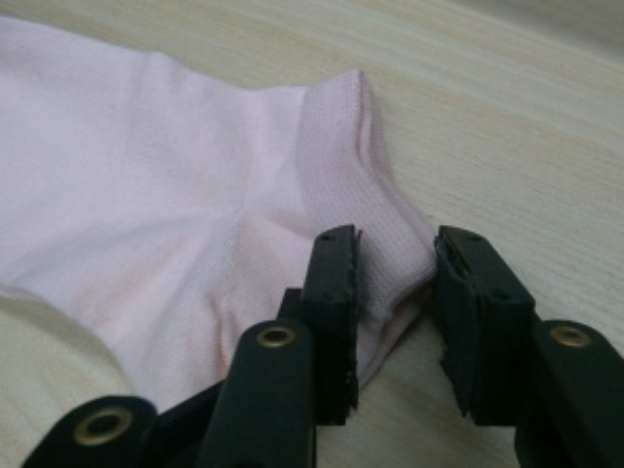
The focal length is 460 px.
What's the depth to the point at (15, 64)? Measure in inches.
6.1 in

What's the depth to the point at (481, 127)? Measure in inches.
5.1 in

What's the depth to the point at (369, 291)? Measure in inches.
3.6 in

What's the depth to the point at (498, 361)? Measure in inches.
2.8 in

